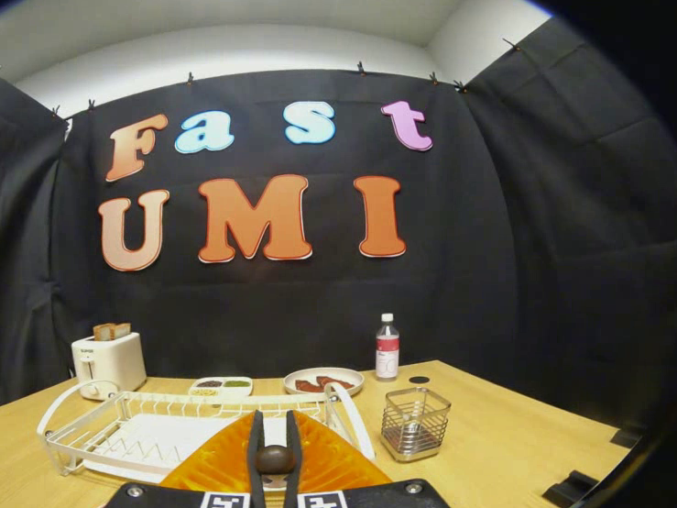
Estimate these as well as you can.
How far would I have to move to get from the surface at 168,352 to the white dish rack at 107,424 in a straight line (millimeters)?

My estimate is 443mm.

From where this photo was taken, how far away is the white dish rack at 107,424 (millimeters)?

320mm.

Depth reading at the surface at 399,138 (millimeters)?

The depth is 1026mm.

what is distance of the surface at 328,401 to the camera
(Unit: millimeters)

437mm or so.

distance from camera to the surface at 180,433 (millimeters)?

Estimated at 350mm.

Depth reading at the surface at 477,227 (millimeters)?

About 983mm.

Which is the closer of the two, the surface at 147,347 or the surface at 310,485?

Looks like the surface at 310,485.

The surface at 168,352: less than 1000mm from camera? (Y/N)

Y

